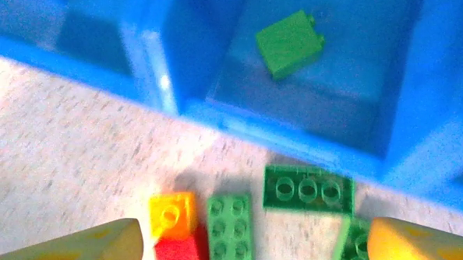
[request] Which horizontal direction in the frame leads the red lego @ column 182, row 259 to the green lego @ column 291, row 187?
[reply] Right
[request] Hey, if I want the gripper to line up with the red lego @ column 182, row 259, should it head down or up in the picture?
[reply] Down
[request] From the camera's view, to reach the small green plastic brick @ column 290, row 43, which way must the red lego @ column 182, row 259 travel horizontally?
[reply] Right
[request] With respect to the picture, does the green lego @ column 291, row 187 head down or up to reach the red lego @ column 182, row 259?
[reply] Down
